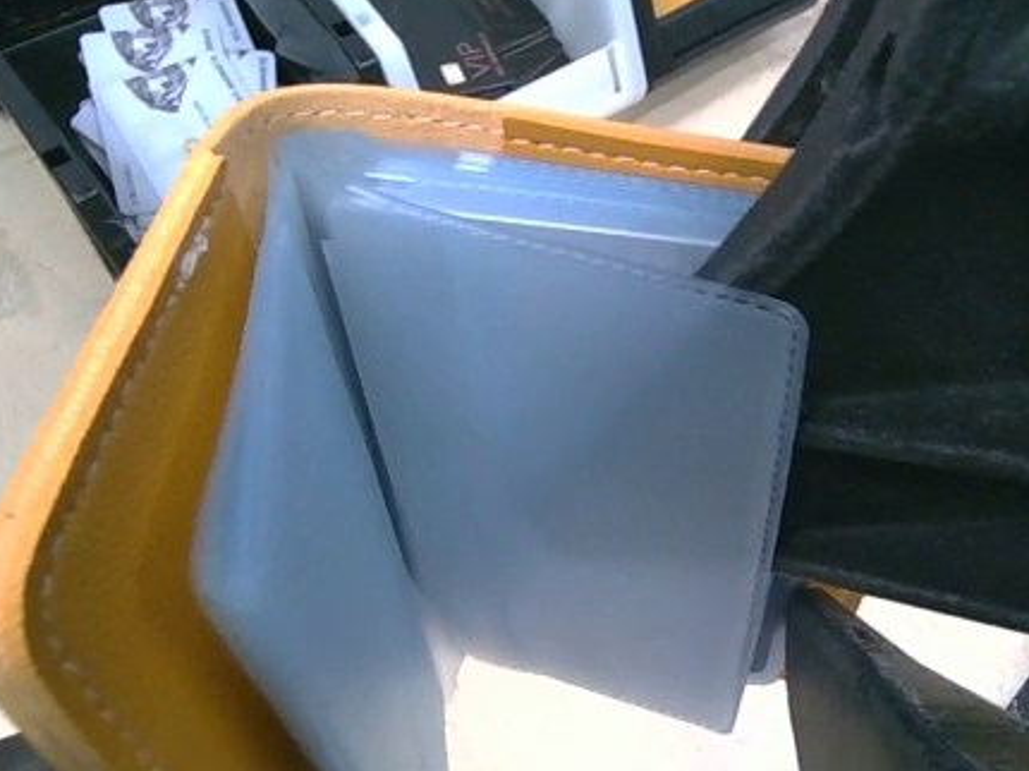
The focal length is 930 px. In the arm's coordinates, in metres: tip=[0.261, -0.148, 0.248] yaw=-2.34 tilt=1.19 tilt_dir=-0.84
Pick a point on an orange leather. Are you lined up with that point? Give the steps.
Orange leather: pixel (89, 638)
Spot straight below the gripper: (573, 610)
Offset right in the image ≈ -0.046 m
Offset up in the image ≈ -0.018 m
Image right, in the arm's axes = (cos(yaw), sin(yaw)) = (cos(-2.34), sin(-2.34)) = (-0.696, -0.718)
Image up, in the arm's axes = (-sin(yaw), cos(yaw)) = (0.718, -0.696)
Move = offset right * image right + offset up * image up = -0.046 * (-0.696, -0.718) + (-0.018) * (0.718, -0.696) = (0.019, 0.046) m
Goal = tip + move = (0.261, -0.148) + (0.019, 0.046) = (0.280, -0.102) m
Distance to move = sqrt(0.019^2 + 0.046^2) = 0.050 m
Lined up (within 0.02 m)? 0.050 >= 0.02, so no
